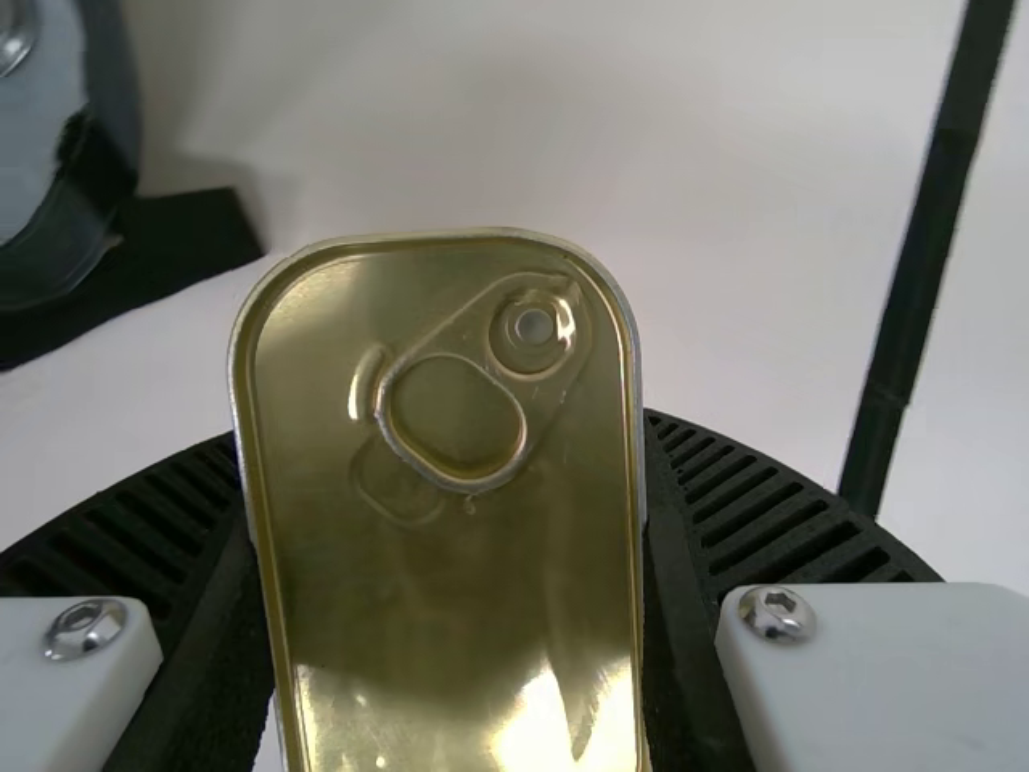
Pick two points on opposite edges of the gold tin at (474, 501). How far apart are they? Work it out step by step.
Actual size ≈ 5.3 cm
Edges: (248, 504), (642, 499)
Size in the image = √((642 − 248)² + (504 − 499)²) = 394 px
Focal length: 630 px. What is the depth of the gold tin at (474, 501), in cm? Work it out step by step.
Depth = focal length × actual size / size in the image = 630 × 5.3 / 394 = 8.5 cm
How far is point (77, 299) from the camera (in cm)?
23.4
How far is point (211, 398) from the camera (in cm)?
23.6
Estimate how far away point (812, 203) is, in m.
0.240
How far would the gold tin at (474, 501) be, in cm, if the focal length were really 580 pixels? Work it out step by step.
Depth = focal length × actual size / size in the image = 580 × 5.3 / 394 = 7.8 cm
